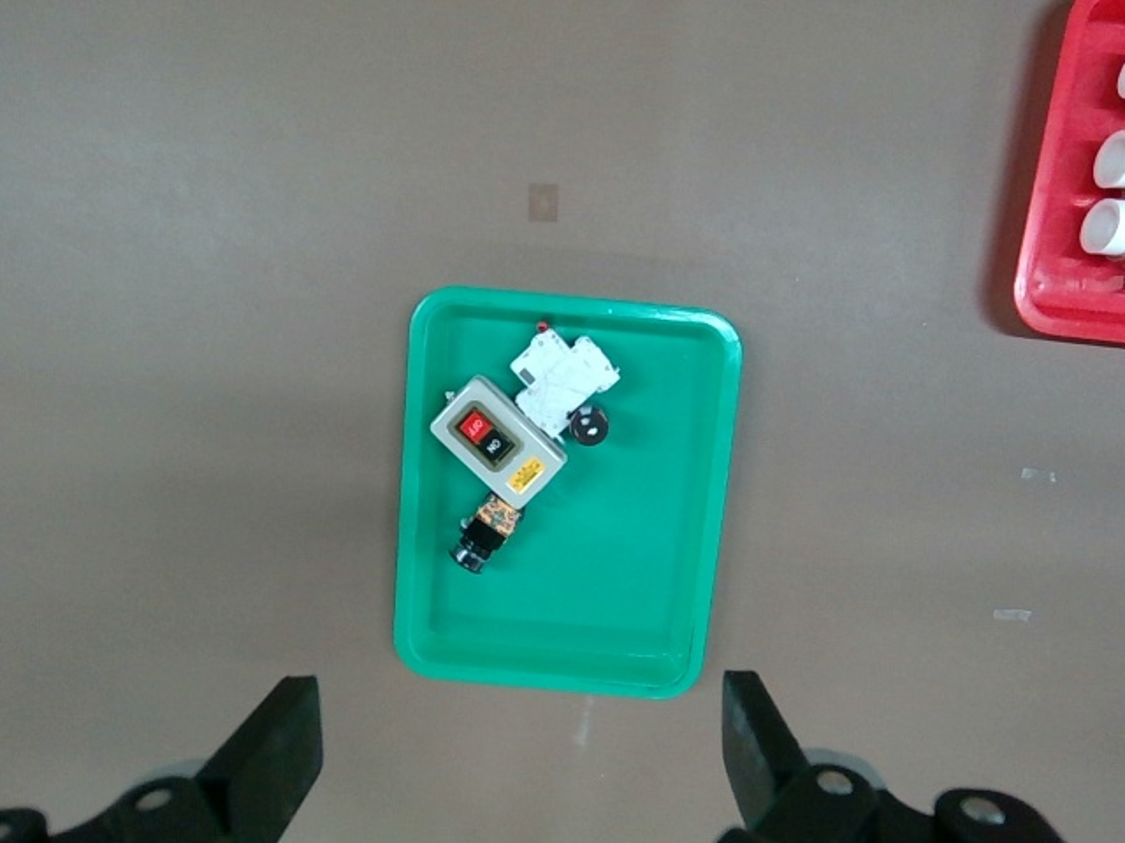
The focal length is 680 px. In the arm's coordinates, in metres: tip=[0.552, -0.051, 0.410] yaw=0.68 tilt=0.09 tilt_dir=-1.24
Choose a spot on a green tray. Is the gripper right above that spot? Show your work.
Green tray: pixel (591, 605)
Where the gripper would land: (569, 428)
Error right in the picture: about 0.013 m
Error up in the picture: about -0.166 m
Picture right, in the arm's axes = (cos(yaw), sin(yaw)) = (cos(0.68), sin(0.68)) = (0.778, 0.629)
Picture up, in the arm's axes = (-sin(yaw), cos(yaw)) = (-0.629, 0.778)
Move = error right * picture right + error up * picture up = 0.013 * (0.778, 0.629) + (-0.166) * (-0.629, 0.778) = (0.115, -0.121) m
Target = tip + move = (0.552, -0.051) + (0.115, -0.121) = (0.667, -0.172) m
Distance to move = sqrt(0.115^2 + (-0.121)^2) = 0.167 m
Lined up (within 0.02 m)? 0.167 >= 0.02, so no
